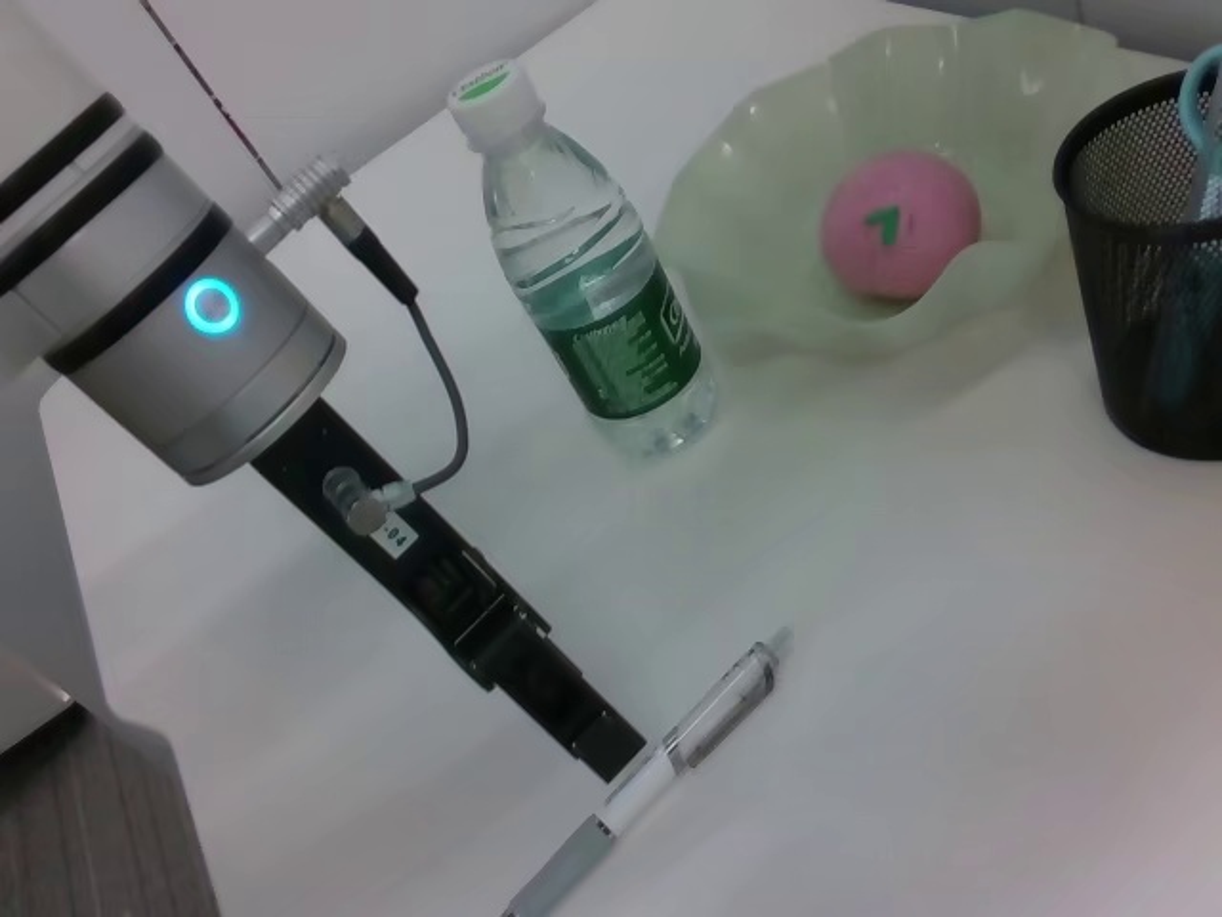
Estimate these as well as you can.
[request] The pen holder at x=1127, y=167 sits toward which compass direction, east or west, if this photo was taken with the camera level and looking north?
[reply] east
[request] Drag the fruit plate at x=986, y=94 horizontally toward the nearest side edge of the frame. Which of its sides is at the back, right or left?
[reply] left
